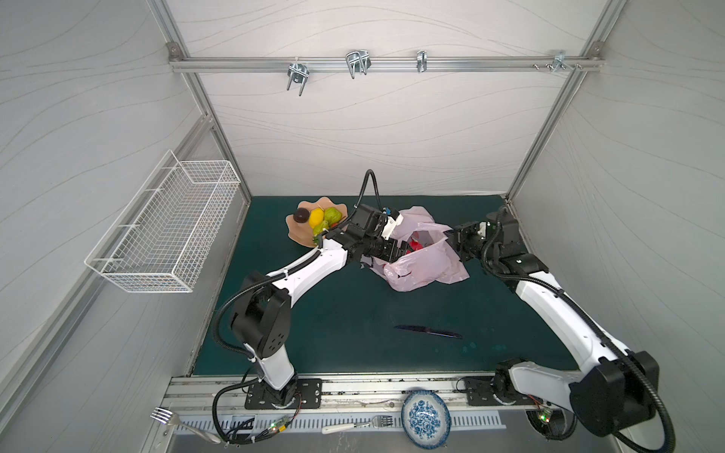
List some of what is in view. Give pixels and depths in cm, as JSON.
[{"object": "white handled fork", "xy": [378, 421], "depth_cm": 71.4}, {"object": "yellow lemon", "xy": [316, 215], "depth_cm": 110.6}, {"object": "white wire basket", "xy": [192, 200], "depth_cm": 78.6}, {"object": "dark purple plum", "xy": [300, 215], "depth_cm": 107.8}, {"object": "blue white patterned plate", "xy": [426, 416], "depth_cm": 71.3}, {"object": "dark purple knife", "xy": [413, 328], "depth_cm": 87.2}]
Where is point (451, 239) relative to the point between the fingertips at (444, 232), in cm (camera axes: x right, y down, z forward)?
-0.1, 1.6, -7.4
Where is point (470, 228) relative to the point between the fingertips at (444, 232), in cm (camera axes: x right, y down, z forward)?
4.1, -1.2, -9.6
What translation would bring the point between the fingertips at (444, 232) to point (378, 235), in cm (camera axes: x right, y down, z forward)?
-19.8, 0.5, -8.4
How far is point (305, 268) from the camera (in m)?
0.527
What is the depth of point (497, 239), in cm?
61.0
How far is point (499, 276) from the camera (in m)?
0.576
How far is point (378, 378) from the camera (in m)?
0.787
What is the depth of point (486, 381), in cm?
76.6
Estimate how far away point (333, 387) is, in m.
0.772
